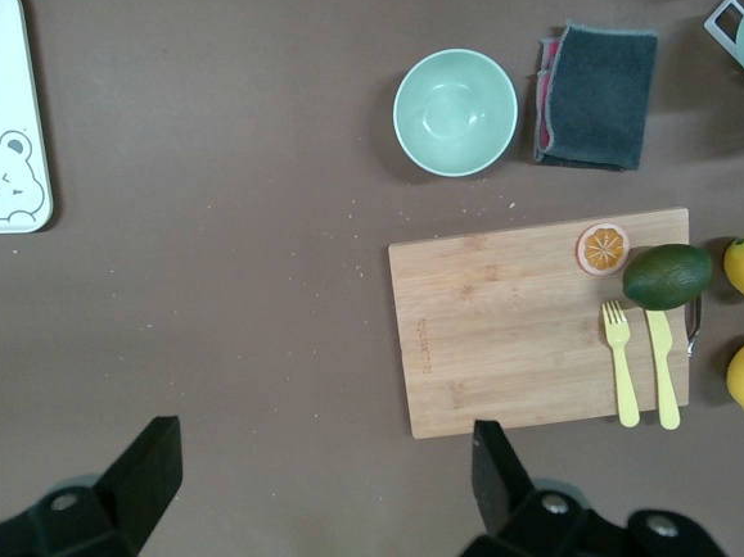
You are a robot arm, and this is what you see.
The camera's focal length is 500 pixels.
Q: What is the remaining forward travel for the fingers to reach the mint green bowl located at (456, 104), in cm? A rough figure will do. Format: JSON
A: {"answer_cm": 37}
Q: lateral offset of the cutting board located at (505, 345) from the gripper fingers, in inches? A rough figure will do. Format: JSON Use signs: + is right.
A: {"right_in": 7}
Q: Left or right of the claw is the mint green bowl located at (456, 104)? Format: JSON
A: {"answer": "right"}
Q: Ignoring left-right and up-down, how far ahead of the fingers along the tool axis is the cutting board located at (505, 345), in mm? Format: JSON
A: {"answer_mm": 393}
